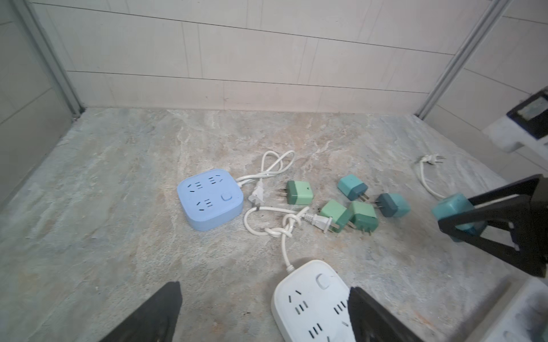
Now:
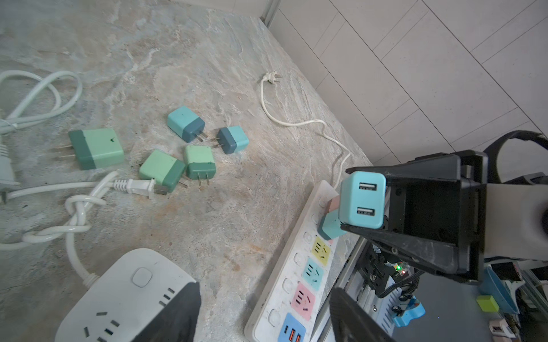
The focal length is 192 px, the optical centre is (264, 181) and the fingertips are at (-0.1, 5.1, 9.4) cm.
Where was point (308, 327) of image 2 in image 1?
out of view
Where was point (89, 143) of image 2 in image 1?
[296, 187]
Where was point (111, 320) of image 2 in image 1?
[303, 300]
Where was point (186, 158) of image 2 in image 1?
[352, 210]
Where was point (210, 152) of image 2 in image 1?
[373, 209]
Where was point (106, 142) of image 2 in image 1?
[305, 189]
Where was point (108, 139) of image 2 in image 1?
[306, 187]
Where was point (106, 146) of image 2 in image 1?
[305, 191]
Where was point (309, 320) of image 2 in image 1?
out of view
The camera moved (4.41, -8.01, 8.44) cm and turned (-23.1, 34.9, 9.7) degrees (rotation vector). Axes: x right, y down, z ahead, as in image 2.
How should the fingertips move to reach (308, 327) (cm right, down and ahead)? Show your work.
Match in image 1: out of view, so can't triangulate
Depth ≈ 25.9 cm
Right of the camera ≈ 5.9 cm
Down from the camera ≈ 18.4 cm
Offset = (right, down, depth) - fingertips = (5.9, 18.4, 25.9) - (-0.1, 5.1, 9.4) = (6.0, 13.3, 16.5) cm
Between the fingers? no
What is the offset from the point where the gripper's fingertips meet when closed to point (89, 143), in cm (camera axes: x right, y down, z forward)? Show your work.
Match in image 1: (296, 187)
Lens distortion: small
Without the rotation = (296, 187) rotated by (23.1, -34.9, -9.7) degrees = (162, 105)
Shift in x = 162 - 89 = 73 px
Pixels from centre = 162 - 264 = -102 px
Depth = (focal length · move right - pixels from centre · move ahead) / shift = (192 · 4.41 - (-102) · 8.44) / 73 = (846.72 - (-860.88)) / 73 = 1707.6 / 73 = 23.4 cm
Right of the camera = (x - centre x) · depth / focal length = (89 - 264) · 23.4 / 192 = -21.3 cm
Down from the camera = (y - centre y) · depth / focal length = (143 - 181) · 23.4 / 192 = -4.6 cm
Offset = (right, down, depth) - fingertips = (-21.3, -4.6, 23.4) - (-0.1, 5.1, 9.4) = (-21.2, -9.7, 14.0) cm
Between the fingers? no
